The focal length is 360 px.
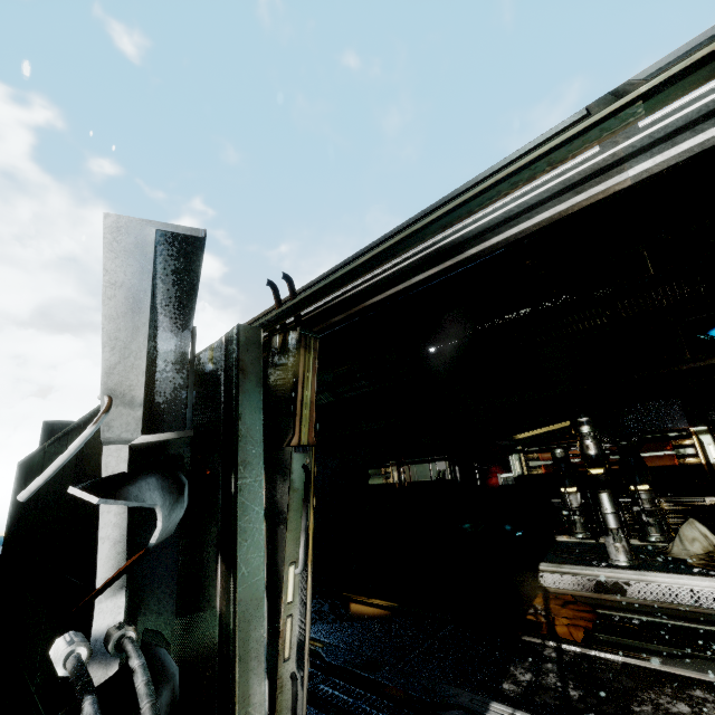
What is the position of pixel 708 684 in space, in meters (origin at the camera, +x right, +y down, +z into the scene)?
(3.46, 3.22, 3.52)

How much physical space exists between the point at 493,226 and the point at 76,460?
4.64m

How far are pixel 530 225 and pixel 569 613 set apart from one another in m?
5.40

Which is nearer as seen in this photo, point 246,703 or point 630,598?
point 246,703

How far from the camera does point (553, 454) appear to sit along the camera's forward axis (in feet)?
22.4

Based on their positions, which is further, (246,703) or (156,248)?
(246,703)

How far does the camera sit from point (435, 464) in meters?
10.2

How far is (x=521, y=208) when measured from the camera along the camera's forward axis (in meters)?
2.66

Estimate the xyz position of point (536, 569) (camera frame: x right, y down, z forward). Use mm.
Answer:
(3199, 3778, 6379)

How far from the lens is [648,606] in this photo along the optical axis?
5.12m

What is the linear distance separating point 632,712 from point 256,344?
15.3 ft

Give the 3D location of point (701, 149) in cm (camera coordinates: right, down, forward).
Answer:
(219, -133, 228)

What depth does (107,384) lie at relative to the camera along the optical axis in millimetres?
1260

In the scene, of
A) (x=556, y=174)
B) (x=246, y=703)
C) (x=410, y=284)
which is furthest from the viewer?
(x=410, y=284)

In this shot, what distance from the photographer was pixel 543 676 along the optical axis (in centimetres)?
390

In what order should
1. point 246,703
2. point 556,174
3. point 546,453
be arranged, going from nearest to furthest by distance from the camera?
point 246,703, point 556,174, point 546,453

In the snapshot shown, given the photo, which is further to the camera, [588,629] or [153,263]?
[588,629]

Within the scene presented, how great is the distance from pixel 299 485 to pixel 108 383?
3.27ft

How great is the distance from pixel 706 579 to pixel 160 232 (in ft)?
24.9

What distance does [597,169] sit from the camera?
7.73 feet

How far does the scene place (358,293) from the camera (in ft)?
12.1

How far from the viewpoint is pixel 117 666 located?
135 centimetres

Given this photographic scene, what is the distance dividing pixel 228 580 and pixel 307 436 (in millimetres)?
741
